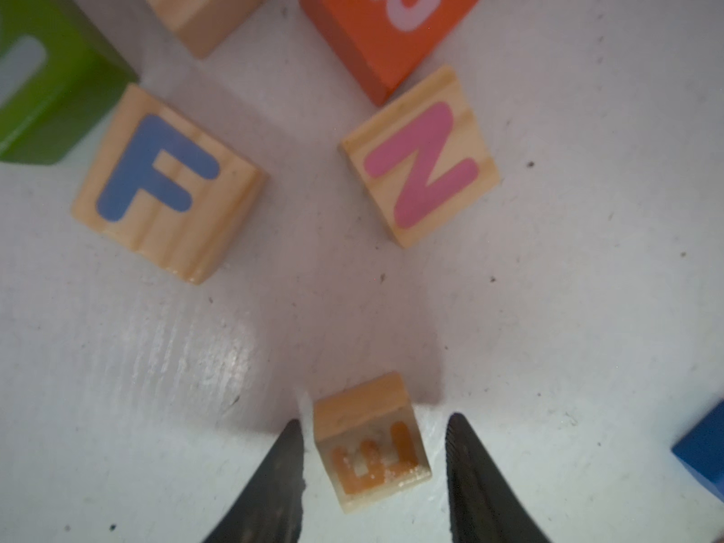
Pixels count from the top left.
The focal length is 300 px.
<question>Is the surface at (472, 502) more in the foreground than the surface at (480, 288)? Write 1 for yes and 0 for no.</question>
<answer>1</answer>
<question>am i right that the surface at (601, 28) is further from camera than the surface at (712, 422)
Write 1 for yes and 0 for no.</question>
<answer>0</answer>
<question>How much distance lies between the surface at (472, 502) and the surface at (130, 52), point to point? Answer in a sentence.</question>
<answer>Between the surface at (472, 502) and the surface at (130, 52), the distance is 126 millimetres.</answer>
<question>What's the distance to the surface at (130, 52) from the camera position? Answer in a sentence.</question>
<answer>From the lens, the surface at (130, 52) is about 70 millimetres away.</answer>
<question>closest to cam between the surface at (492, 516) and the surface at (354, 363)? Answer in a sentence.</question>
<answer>Between the surface at (492, 516) and the surface at (354, 363), the lens is nearest to the surface at (492, 516).</answer>
